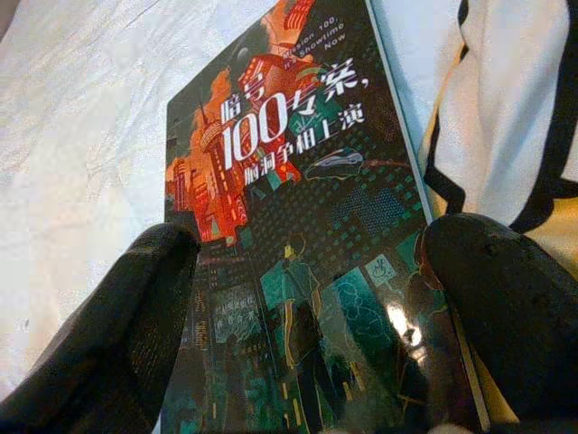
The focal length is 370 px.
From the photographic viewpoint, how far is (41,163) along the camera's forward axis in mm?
423

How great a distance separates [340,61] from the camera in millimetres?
157

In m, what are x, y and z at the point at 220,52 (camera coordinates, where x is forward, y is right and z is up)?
(0.232, -0.044, 0.102)

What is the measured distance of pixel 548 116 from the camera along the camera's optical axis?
9.3 cm

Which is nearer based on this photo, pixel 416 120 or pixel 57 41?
pixel 416 120

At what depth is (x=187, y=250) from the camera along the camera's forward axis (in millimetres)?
91

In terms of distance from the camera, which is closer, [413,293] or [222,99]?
[413,293]

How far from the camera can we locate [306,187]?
5.91 inches

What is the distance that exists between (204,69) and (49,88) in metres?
0.406

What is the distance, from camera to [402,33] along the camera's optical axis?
147 mm

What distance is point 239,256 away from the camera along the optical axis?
0.167m

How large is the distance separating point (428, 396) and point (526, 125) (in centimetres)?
7.8

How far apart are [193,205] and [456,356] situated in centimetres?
15.2

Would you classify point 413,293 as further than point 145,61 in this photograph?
No

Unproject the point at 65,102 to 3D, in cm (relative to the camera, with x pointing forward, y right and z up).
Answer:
(44.2, -27.5, 13.4)

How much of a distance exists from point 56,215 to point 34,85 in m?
0.363

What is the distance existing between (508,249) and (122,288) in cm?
7.7

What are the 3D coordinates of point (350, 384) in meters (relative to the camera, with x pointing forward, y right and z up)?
(0.116, 0.020, -0.055)

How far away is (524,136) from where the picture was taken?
0.319 feet

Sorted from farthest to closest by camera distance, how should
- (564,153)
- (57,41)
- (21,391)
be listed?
(57,41) > (564,153) > (21,391)

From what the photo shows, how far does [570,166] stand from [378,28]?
0.323ft

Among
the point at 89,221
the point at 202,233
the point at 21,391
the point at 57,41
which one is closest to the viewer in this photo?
the point at 21,391

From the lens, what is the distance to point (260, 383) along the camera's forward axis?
14.1 centimetres
